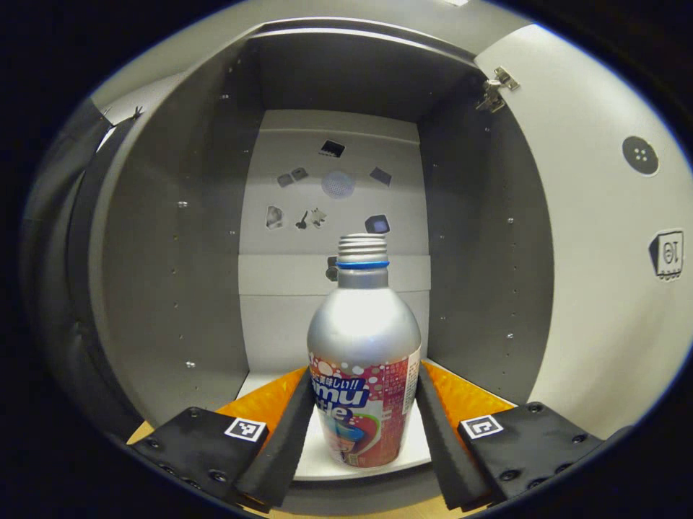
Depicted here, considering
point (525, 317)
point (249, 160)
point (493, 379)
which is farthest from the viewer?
point (249, 160)

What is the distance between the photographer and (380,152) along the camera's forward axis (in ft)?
1.547

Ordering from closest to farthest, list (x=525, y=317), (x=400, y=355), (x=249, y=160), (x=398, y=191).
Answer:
(x=400, y=355) < (x=525, y=317) < (x=249, y=160) < (x=398, y=191)

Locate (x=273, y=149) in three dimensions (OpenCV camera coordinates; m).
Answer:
(-0.159, -0.261, 0.424)

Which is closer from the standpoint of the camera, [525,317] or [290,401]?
[290,401]

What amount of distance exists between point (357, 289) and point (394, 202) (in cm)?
40.0

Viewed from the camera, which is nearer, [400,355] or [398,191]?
[400,355]

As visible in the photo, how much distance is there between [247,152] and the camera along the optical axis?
1.221 ft

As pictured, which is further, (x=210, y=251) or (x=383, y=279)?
(x=210, y=251)

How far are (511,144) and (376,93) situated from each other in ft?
1.012

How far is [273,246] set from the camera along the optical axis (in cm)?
41.1

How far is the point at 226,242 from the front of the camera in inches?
12.71

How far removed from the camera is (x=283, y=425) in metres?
0.071

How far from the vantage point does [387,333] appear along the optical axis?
0.310 feet

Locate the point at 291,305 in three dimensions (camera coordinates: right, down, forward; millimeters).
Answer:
(-99, 93, 400)

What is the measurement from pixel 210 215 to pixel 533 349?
1.405ft

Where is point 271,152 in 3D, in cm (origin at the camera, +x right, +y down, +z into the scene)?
(-16.1, -25.2, 42.3)

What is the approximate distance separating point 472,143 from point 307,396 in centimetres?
42.4

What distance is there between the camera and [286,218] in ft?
1.391

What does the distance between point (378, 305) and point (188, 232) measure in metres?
0.207

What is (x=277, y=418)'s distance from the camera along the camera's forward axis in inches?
3.01

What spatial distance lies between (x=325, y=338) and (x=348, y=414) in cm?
4.9

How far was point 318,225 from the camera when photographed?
1.425 feet
